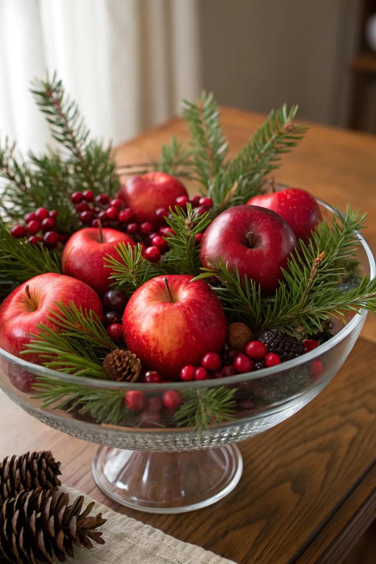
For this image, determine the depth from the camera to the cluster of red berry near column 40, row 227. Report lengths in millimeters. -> 803 millimeters
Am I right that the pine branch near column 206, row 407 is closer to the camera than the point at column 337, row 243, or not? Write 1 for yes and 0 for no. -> 1
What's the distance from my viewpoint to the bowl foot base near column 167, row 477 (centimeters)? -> 77.5 centimeters
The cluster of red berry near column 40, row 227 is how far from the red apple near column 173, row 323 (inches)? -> 7.5 inches
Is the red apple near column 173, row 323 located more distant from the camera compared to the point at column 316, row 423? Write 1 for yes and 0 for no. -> 0
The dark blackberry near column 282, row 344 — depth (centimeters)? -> 67.2 centimeters
